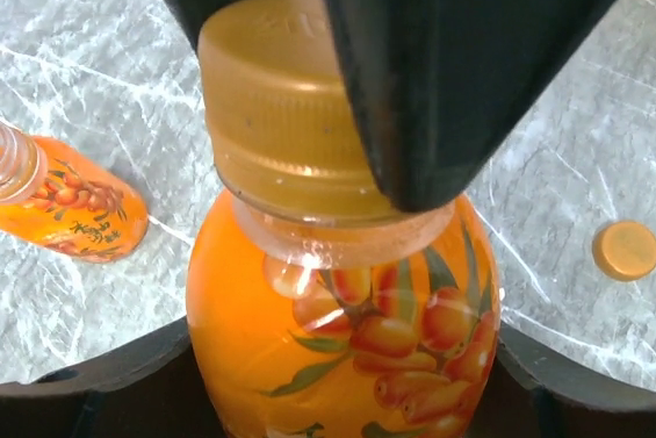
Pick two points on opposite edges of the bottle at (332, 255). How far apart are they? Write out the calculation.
Physical size ≈ 5.4 cm
Opposite edges: (192, 255), (491, 255)
Size in pixels = 491 - 192 = 299 px
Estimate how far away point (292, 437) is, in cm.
7.7
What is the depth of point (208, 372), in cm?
8.1
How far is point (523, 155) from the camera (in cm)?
33.3
